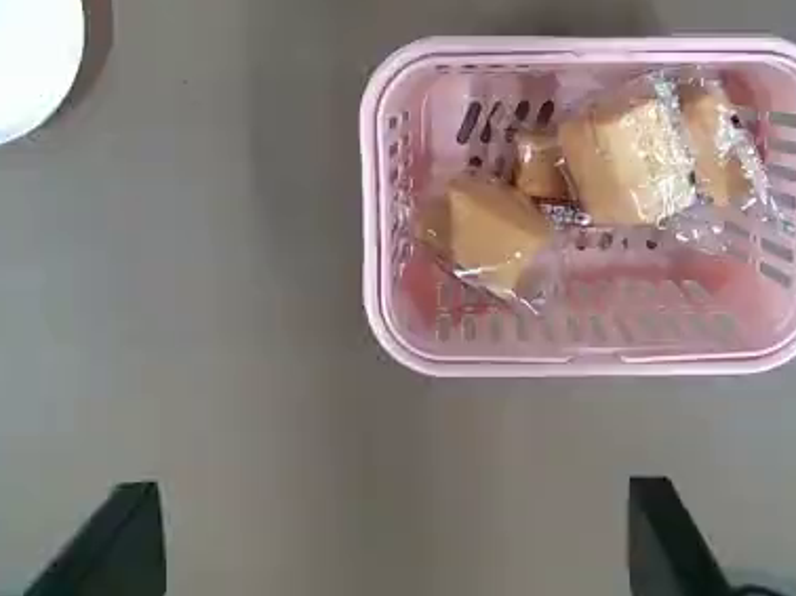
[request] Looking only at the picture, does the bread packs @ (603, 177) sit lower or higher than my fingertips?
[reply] higher
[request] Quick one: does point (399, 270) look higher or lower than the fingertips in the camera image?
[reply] higher
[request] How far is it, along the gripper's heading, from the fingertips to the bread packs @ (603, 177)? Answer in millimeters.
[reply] 372 millimeters
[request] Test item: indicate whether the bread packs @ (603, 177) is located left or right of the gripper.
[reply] right
